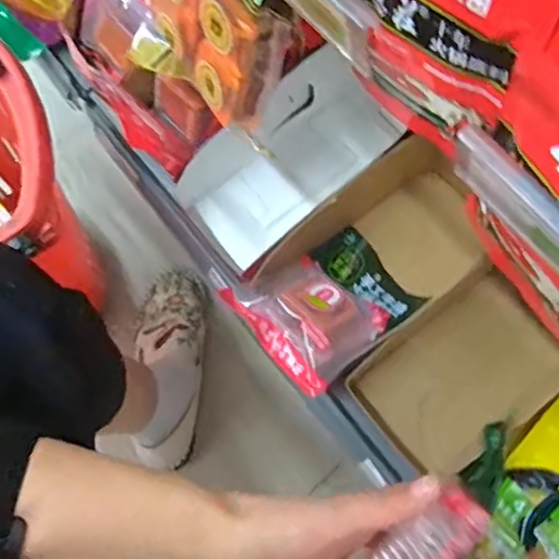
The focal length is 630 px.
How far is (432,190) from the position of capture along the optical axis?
2.150 feet

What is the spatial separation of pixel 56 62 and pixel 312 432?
52.2cm

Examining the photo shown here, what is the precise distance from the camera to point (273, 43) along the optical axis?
443 millimetres

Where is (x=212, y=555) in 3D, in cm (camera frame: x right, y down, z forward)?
(-3.1, 13.5, 31.9)

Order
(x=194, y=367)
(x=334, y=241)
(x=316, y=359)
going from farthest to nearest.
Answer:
(x=194, y=367), (x=334, y=241), (x=316, y=359)

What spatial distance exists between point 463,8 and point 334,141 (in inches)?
12.25

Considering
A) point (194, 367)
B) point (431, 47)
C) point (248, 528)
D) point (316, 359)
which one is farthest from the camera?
point (194, 367)

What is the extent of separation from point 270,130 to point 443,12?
31.1cm

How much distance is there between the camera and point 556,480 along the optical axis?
52.1 centimetres

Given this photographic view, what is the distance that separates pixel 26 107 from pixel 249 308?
0.247m

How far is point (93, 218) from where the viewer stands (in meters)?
0.886

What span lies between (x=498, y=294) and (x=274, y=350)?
231 mm

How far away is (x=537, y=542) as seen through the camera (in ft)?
1.670

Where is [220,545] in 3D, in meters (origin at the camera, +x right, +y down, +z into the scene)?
(-0.028, 0.130, 0.319)

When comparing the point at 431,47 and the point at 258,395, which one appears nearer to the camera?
the point at 431,47

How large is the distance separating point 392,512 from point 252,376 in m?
0.459

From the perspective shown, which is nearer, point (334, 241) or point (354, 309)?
point (354, 309)

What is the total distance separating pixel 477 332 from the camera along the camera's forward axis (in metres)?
0.608

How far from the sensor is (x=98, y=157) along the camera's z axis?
2.882ft

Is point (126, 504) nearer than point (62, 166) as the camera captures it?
Yes

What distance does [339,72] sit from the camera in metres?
0.643

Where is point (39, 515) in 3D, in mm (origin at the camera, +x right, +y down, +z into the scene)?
(-113, 111, 314)

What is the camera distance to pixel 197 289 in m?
0.784
